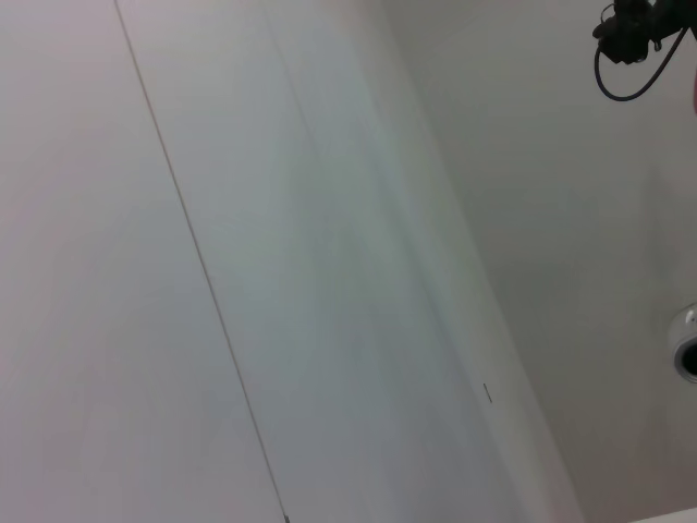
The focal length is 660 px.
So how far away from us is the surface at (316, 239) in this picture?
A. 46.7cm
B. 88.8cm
B. 88.8cm
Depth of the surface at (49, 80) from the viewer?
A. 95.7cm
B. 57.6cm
B. 57.6cm
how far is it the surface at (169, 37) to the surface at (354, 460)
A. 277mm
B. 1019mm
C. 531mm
C. 531mm
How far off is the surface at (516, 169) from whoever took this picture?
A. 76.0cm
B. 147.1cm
B. 147.1cm
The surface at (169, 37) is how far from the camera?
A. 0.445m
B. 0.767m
B. 0.767m
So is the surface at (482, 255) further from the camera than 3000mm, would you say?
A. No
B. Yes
A. No
